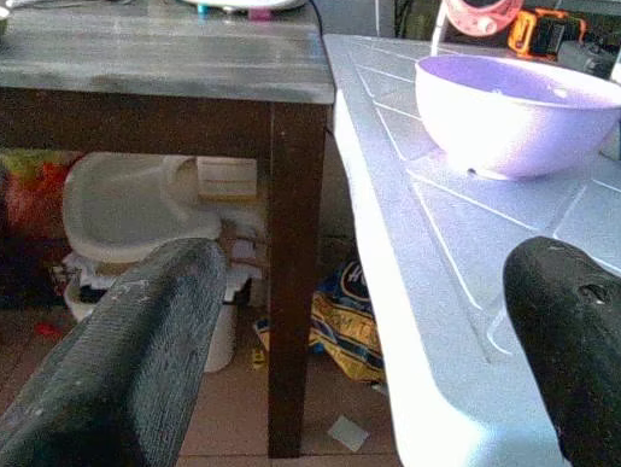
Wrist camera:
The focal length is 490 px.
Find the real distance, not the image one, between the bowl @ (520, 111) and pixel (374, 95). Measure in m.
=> 0.238 m.
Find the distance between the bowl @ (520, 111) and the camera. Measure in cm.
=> 27.5 cm.
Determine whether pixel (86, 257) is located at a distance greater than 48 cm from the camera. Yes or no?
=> Yes.
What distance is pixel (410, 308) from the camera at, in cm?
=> 21.0 cm.
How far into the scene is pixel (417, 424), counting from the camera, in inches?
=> 7.1 in.
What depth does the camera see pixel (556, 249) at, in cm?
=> 9.0 cm.
